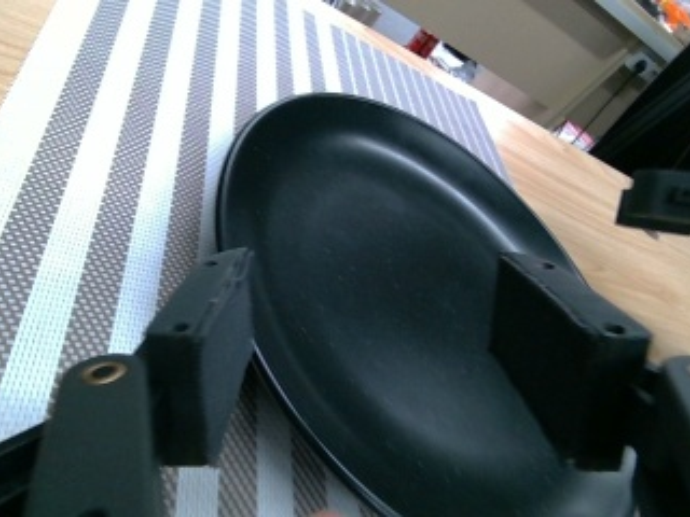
So how far is the spot at [130, 410] from the spot at [272, 487], in m? No need to be exact.

0.09 m

depth from camera for the placemat at [192, 184]
Report lengths in m. No need to be exact.

0.18 m

What's the extra depth of the spot at [566, 242] beyond the spot at [475, 356], in m? No need to be exact.

0.14 m

